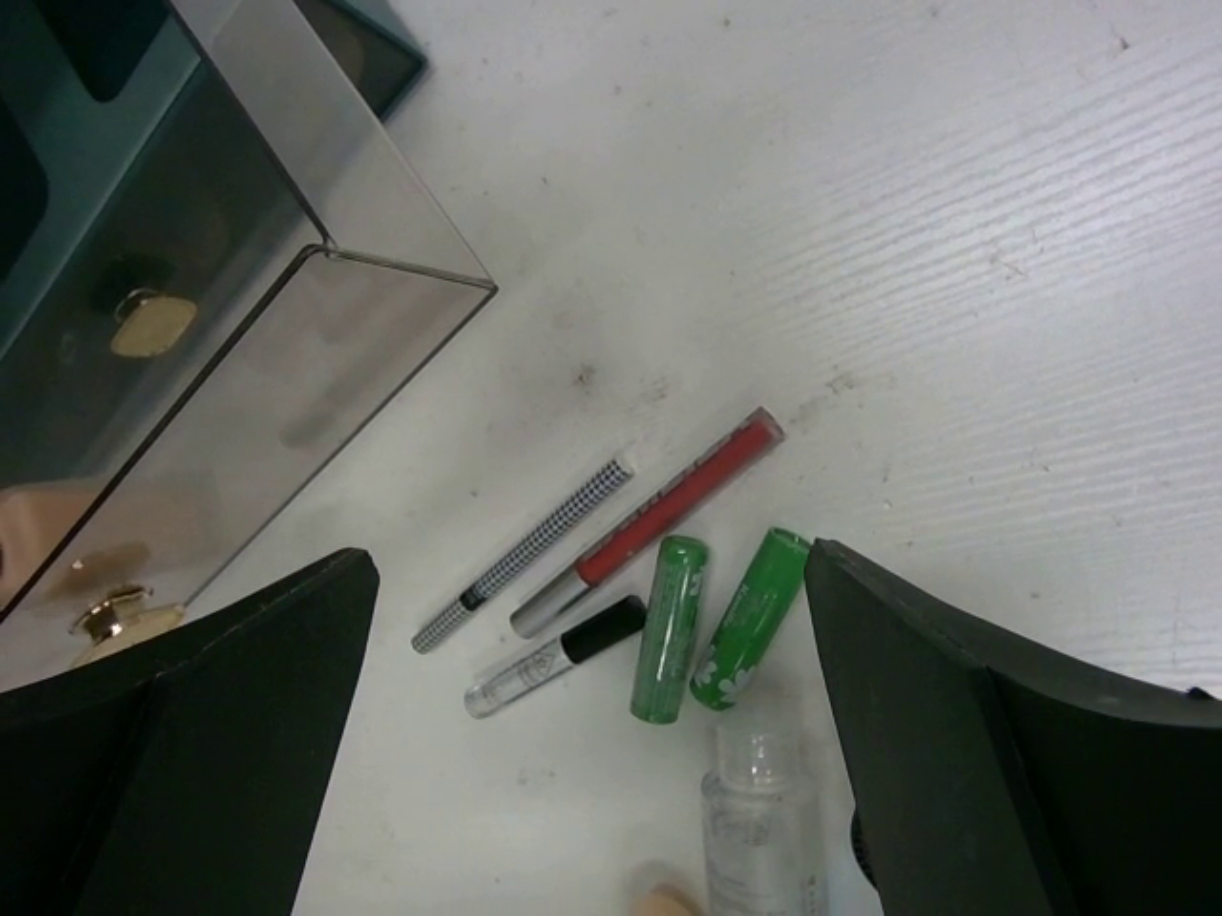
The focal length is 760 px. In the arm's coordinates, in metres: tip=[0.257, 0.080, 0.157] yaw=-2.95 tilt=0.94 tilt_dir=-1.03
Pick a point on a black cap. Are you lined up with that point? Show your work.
Black cap: at (608, 628)
Where the gripper would land if lowered vertically: (761, 513)
Gap right in the image ~ -0.058 m
Gap up in the image ~ -0.045 m
Image right, in the arm's axes = (cos(yaw), sin(yaw)) = (cos(-2.95), sin(-2.95)) = (-0.982, -0.190)
Image up, in the arm's axes = (-sin(yaw), cos(yaw)) = (0.190, -0.982)
Move = gap right * image right + gap up * image up = -0.058 * (-0.982, -0.190) + (-0.045) * (0.190, -0.982) = (0.048, 0.055) m
New position = tip + move = (0.257, 0.080) + (0.048, 0.055) = (0.305, 0.135) m
Length of the move = sqrt(0.048**2 + 0.055**2) = 0.073 m
Lined up (within 0.02 m)? 0.073 >= 0.02, so no
